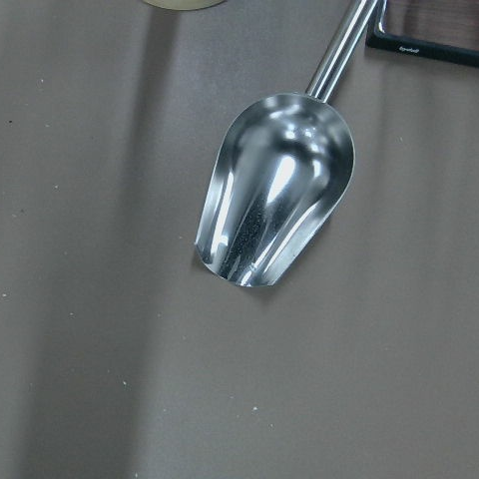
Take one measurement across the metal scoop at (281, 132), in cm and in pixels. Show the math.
True size ≈ 9.0 cm
Opposite edges: (238, 116), (354, 160)
Size in pixels = √((354 − 238)² + (160 − 116)²) = 124 px
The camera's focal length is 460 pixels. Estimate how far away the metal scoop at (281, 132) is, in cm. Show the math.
Distance = focal length × true size / size in pixels = 460 × 9.0 / 124 = 33.4 cm
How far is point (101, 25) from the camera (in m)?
0.39
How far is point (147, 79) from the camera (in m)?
0.39
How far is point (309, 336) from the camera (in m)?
0.36
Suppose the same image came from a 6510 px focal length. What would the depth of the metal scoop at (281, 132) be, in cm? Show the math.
Distance = focal length × true size / size in pixels = 6510 × 9.0 / 124 = 472.5 cm
